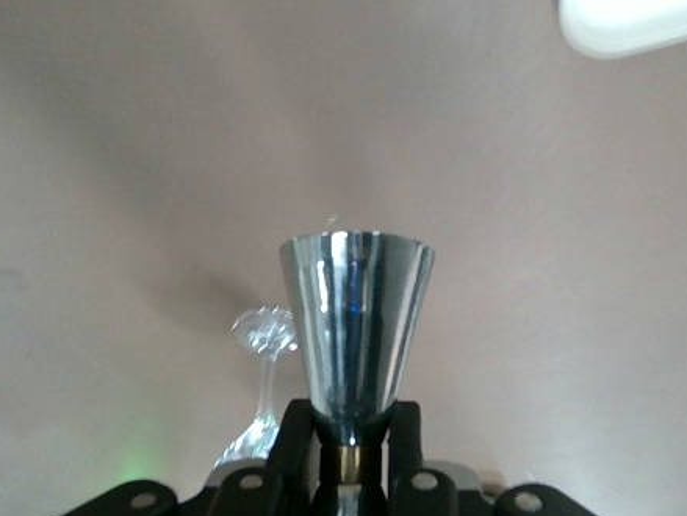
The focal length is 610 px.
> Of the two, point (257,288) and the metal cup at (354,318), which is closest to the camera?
the metal cup at (354,318)
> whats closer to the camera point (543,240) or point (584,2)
point (584,2)
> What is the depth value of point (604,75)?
approx. 33.8 centimeters
